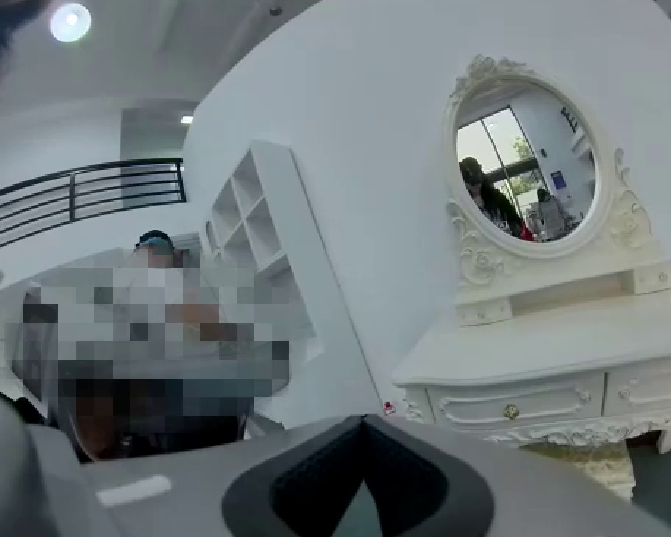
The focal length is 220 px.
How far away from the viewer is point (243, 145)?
1.69m

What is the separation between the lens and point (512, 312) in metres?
0.53

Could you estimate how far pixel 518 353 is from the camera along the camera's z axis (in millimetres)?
354

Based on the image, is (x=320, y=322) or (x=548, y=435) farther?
(x=320, y=322)

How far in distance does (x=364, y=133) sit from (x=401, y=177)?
11.43 inches

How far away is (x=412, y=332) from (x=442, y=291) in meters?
0.25

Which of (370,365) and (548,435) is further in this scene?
(370,365)

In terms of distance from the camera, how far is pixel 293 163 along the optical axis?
1267mm

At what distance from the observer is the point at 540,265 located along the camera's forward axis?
52.5cm

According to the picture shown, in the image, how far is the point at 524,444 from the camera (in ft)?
0.91

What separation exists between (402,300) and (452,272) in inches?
10.36

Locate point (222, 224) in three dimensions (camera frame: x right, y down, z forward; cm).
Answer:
(-82.5, -33.6, 157.4)

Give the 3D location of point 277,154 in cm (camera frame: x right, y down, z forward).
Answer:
(-33.5, -64.6, 120.6)

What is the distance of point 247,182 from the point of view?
1.33 m

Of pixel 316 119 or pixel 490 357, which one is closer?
pixel 490 357

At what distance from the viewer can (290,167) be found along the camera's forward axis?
124.1 cm

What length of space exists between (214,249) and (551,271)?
2022mm

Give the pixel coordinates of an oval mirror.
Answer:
[527,176]
